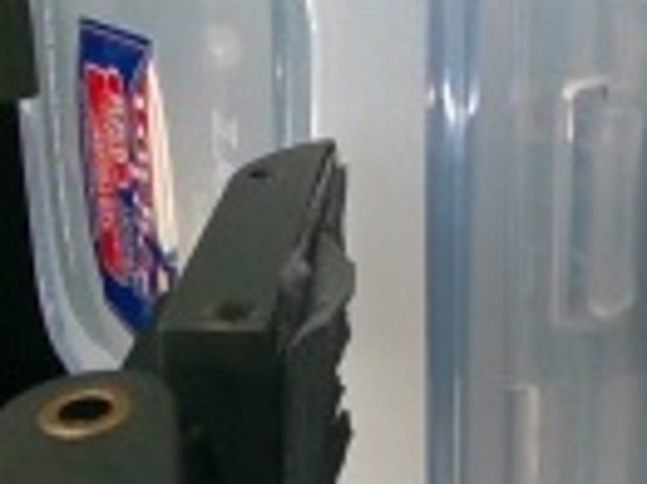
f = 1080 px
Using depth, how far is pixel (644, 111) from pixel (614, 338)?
approx. 0.8 in
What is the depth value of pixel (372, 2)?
approx. 4.1 in
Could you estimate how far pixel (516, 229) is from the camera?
approx. 3.5 in
